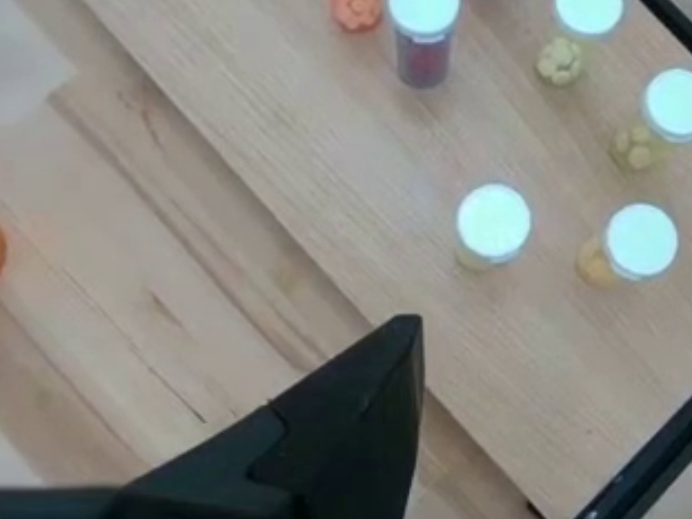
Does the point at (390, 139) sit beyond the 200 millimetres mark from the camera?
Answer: Yes.
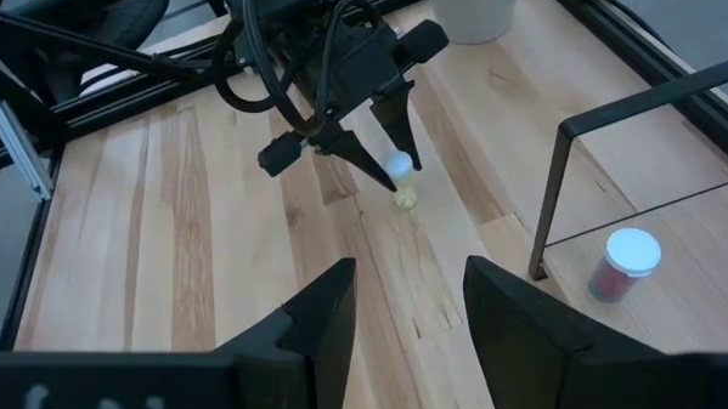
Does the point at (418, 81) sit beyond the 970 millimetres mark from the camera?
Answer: No.
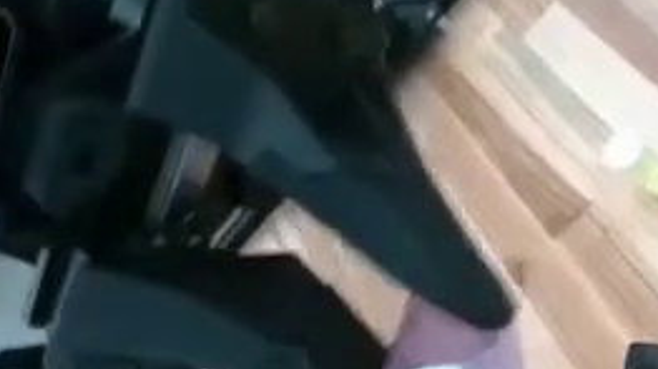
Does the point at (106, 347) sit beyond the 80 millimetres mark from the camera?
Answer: Yes.
